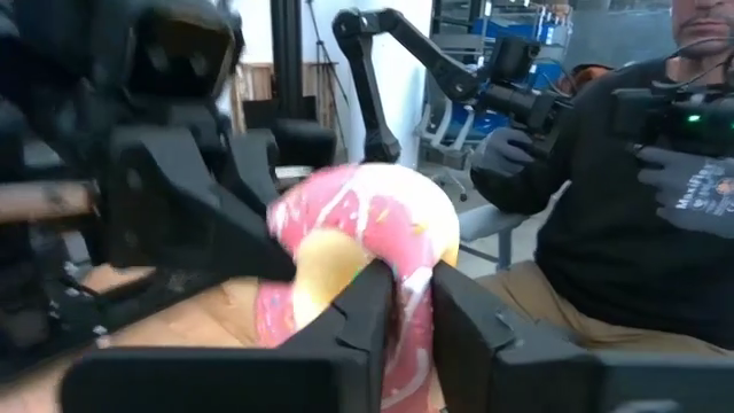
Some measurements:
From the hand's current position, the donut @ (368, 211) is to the left.
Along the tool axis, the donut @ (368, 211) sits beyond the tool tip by 5 millimetres.
